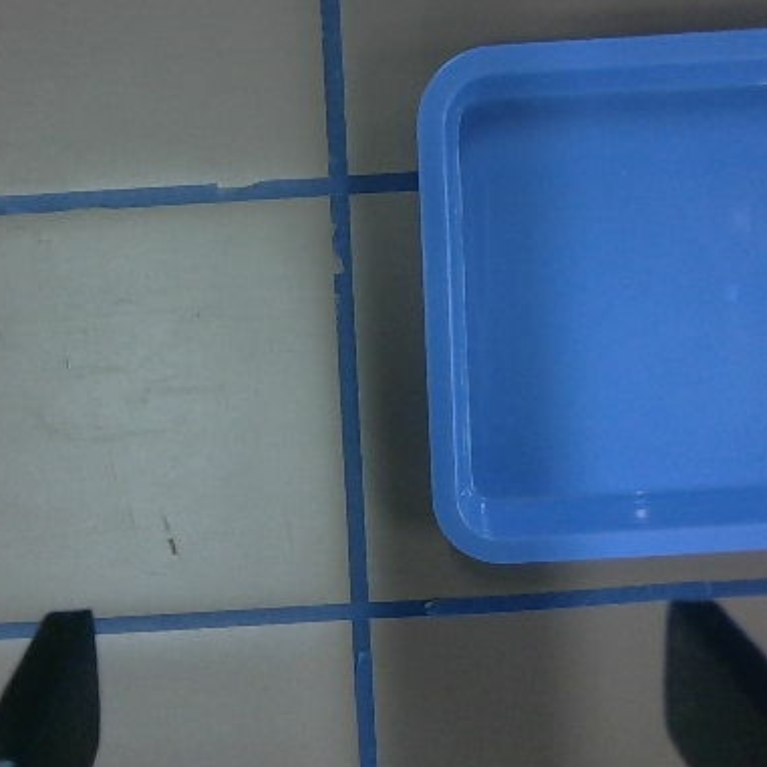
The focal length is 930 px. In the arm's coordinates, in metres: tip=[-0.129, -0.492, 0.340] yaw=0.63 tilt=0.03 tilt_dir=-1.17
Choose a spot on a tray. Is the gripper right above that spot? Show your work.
Tray: pixel (701, 309)
Where the gripper would land: (329, 310)
Gap right in the picture: about 0.200 m
Gap up in the picture: about -0.001 m
Picture right, in the arm's axes = (cos(yaw), sin(yaw)) = (cos(0.63), sin(0.63)) = (0.808, 0.589)
Picture up, in the arm's axes = (-sin(yaw), cos(yaw)) = (-0.589, 0.808)
Move = gap right * picture right + gap up * picture up = 0.200 * (0.808, 0.589) + (-0.001) * (-0.589, 0.808) = (0.162, 0.117) m
Goal = tip + move = (-0.129, -0.492) + (0.162, 0.117) = (0.033, -0.375) m
Distance to move = sqrt(0.162^2 + 0.117^2) = 0.200 m
Lined up (within 0.02 m)? 0.200 >= 0.02, so no
